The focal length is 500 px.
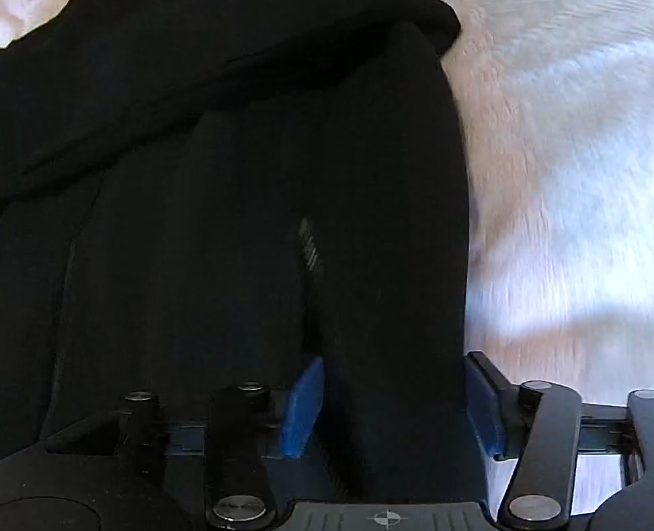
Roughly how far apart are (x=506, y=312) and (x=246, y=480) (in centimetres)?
14.1

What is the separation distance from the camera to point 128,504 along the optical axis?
2.34 inches

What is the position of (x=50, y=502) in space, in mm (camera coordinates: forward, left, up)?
(57, 40, -33)

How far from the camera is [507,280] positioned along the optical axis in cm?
18.6

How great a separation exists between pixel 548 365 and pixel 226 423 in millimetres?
128

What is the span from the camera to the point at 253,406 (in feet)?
0.321

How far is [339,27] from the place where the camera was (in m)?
0.221

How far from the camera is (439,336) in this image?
0.157 meters

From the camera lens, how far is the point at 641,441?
67mm

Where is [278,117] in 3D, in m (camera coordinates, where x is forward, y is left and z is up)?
(0.231, 0.024, 0.070)

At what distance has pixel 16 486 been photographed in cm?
5.9

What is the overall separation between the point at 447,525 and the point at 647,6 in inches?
10.32

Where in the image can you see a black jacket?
(226, 154)

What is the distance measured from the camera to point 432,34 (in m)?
0.229

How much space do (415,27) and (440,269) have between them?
0.123 meters
